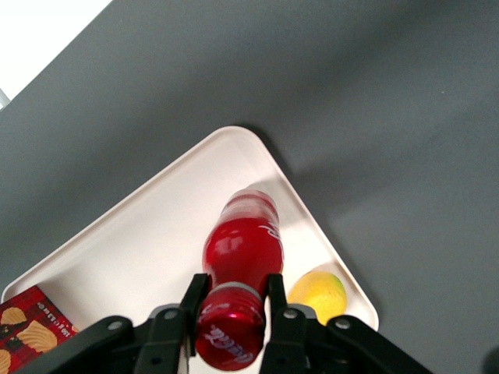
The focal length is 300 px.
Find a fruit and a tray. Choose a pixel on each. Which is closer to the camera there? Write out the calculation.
Fruit: at (320, 290), depth: about 26.7 cm
Tray: at (134, 261), depth: about 33.0 cm
Depths: 26.7 < 33.0
Closer to the camera: fruit
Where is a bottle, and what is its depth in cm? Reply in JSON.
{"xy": [243, 248], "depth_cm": 15.8}
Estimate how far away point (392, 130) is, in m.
0.276
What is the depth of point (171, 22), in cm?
28.5
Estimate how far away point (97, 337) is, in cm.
9.8
